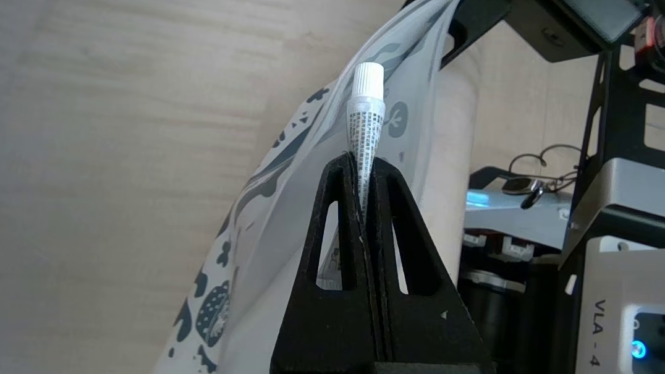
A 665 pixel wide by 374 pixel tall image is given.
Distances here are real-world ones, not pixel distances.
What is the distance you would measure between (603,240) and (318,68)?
0.349 meters

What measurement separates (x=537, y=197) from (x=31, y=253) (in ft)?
1.773

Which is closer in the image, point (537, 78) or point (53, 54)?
point (53, 54)

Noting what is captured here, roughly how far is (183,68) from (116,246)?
103 mm

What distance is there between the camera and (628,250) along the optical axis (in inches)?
15.84

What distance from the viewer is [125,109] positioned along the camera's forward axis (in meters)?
0.215

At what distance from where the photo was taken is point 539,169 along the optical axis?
1.067m

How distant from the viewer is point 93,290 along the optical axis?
0.192 metres

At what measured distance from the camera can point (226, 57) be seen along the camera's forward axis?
0.751 ft

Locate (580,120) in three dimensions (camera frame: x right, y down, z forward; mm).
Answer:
(699, -189, 1140)

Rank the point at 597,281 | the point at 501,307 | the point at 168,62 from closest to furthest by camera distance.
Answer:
1. the point at 168,62
2. the point at 597,281
3. the point at 501,307

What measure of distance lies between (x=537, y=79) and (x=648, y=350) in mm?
912

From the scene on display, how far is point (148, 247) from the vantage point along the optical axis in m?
0.200

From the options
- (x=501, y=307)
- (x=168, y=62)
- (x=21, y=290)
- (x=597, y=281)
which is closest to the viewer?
(x=21, y=290)

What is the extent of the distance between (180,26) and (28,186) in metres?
0.117

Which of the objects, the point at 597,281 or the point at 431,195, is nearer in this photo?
the point at 431,195

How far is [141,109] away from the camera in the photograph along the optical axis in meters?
0.216

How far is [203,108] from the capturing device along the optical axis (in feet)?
0.723

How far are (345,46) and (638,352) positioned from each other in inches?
16.42

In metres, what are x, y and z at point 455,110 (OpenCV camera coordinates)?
(0.073, -0.046, 0.243)

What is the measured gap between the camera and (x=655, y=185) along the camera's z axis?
416 millimetres

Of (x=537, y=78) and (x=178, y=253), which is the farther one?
(x=537, y=78)

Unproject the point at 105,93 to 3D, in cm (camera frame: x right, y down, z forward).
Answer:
(-12.3, -5.1, 21.5)
